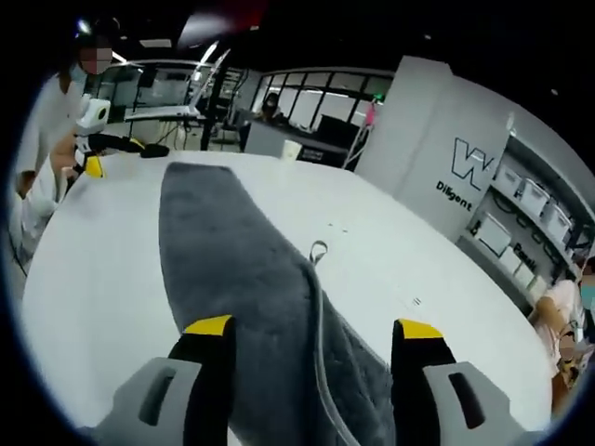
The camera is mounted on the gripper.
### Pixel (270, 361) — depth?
14.2cm.

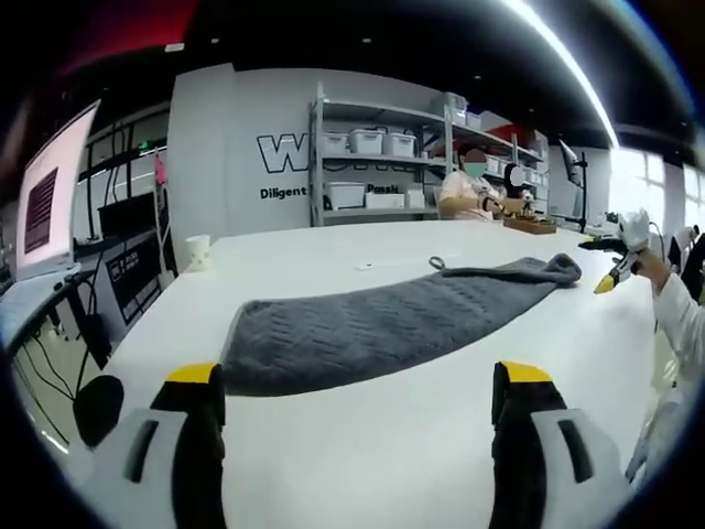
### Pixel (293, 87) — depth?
213.6cm.

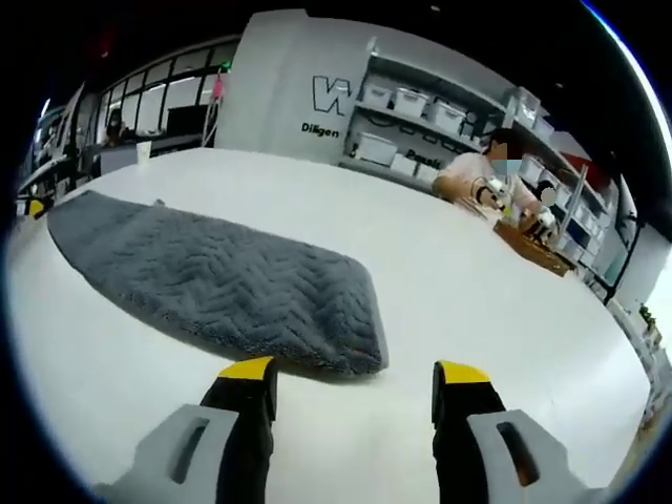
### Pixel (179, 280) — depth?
17.1cm.

